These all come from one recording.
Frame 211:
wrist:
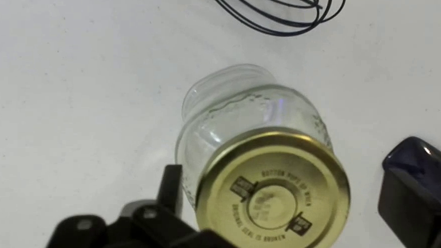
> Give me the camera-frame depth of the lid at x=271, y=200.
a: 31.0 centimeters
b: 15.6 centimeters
b
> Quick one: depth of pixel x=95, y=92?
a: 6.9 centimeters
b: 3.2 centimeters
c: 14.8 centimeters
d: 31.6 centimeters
d
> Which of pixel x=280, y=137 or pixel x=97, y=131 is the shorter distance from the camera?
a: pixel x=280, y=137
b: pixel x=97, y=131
a
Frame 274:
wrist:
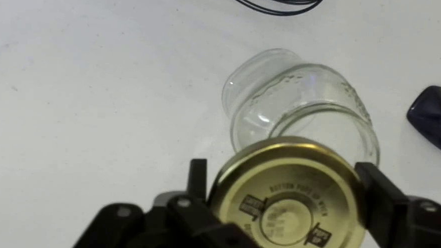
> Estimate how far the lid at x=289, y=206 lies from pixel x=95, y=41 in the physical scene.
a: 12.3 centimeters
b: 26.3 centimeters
b
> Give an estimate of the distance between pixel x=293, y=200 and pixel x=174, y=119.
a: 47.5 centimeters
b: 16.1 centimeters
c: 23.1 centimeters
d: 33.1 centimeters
c
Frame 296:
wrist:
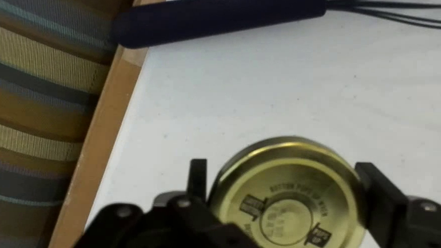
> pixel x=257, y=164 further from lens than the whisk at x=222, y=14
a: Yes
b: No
b
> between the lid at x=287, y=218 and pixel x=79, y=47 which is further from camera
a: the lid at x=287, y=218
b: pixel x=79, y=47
b
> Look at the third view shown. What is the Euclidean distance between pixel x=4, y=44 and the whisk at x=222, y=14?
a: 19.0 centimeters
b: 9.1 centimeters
a
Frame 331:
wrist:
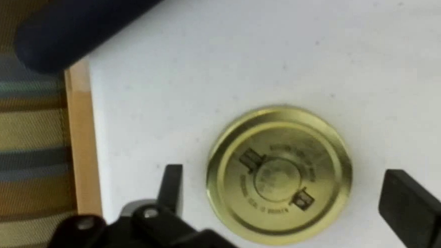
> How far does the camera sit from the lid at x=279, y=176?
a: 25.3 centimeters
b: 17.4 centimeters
b
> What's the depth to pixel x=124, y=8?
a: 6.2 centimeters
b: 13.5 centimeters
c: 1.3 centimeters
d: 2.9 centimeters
b
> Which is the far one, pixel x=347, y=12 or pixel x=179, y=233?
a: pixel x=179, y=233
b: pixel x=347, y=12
b
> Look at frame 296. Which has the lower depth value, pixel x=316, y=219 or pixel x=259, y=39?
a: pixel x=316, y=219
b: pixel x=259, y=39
a
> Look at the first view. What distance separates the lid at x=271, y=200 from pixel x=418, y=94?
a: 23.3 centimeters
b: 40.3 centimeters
a
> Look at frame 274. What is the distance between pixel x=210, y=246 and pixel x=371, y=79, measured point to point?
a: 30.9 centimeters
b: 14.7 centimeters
a
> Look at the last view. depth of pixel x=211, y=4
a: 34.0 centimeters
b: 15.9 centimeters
b
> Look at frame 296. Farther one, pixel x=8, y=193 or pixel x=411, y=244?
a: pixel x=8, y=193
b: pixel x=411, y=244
a
